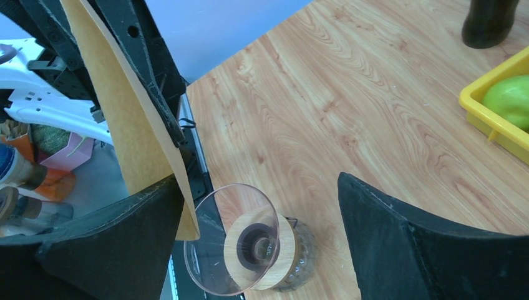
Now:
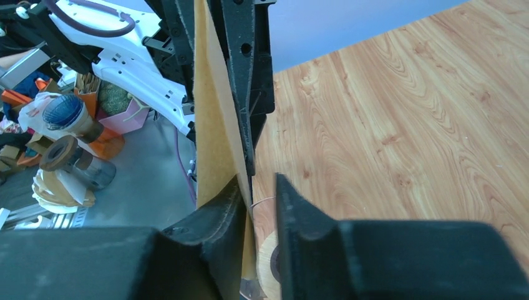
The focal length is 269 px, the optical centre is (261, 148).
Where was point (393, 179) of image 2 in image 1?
[340, 142]
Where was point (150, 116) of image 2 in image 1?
[96, 144]
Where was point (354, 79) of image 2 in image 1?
[286, 57]
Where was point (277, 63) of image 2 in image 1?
[211, 59]
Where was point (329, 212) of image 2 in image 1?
[288, 189]
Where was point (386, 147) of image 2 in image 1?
[328, 114]
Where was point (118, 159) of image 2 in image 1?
[73, 196]
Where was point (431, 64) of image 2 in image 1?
[352, 26]
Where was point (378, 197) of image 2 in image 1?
[331, 162]
